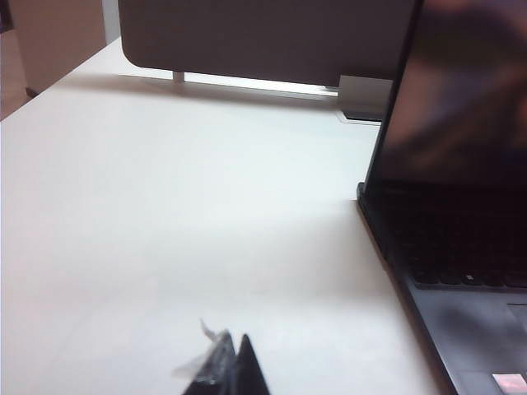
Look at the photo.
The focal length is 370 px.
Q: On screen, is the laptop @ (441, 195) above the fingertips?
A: Yes.
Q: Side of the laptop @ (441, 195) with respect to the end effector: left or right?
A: The laptop @ (441, 195)? right.
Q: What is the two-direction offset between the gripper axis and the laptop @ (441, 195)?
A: Move 19.3 cm right and 11.6 cm down.
